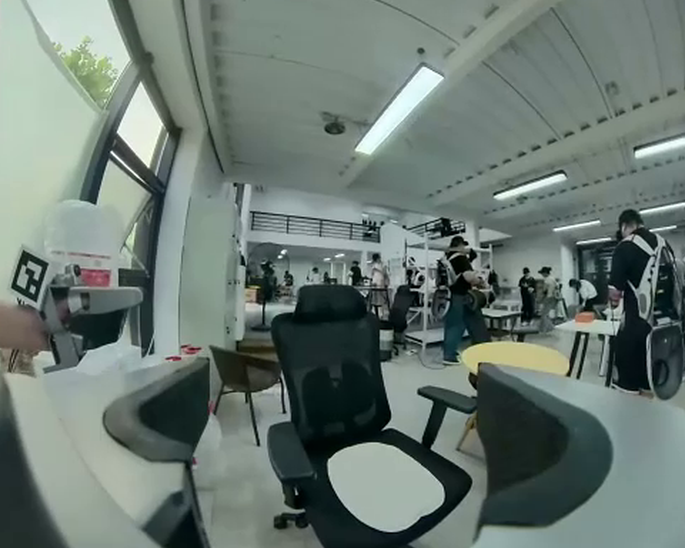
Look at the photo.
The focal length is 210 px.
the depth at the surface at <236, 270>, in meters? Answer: 2.347 m
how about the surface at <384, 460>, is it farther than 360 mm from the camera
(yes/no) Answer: yes
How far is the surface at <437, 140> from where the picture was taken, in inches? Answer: 91.9 in
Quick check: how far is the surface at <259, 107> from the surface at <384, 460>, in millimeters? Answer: 2935 mm
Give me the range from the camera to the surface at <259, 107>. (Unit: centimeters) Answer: 186.3 cm
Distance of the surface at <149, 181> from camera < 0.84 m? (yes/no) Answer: no
